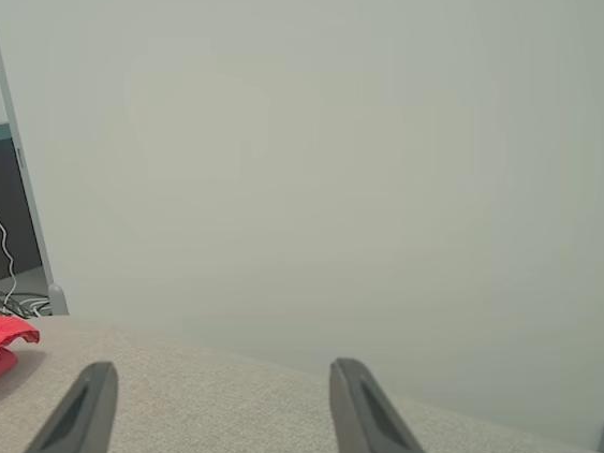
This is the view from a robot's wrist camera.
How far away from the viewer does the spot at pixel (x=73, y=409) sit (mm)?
roughly 82 millimetres
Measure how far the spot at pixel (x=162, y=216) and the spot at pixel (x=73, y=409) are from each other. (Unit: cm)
roughly 78 centimetres
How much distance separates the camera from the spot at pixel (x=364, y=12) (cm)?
roughly 63 centimetres
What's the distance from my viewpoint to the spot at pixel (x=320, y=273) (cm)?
roughly 73 centimetres
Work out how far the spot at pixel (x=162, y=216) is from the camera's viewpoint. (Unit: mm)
roughly 842 millimetres
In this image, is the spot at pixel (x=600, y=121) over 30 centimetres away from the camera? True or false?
true
